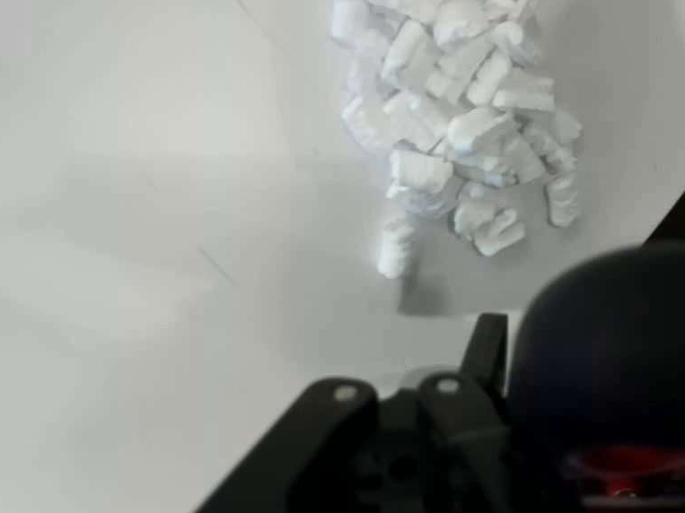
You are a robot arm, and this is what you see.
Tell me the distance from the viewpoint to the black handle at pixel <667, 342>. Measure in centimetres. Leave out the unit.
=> 9.6
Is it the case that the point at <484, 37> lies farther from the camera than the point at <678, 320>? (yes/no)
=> yes
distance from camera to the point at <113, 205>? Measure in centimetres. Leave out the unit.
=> 35.4
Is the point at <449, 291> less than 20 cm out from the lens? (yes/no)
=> no
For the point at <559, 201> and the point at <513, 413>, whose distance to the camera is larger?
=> point at <559, 201>
